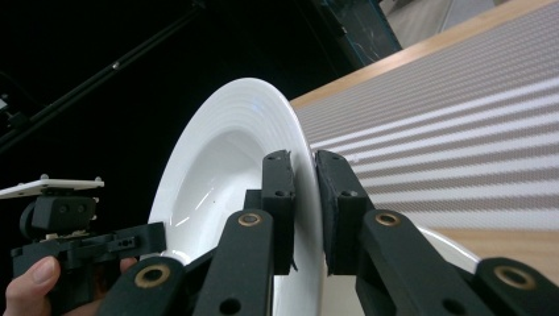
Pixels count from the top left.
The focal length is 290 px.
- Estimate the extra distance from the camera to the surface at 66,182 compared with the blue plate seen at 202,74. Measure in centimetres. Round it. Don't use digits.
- not visible
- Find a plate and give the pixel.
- 224,158
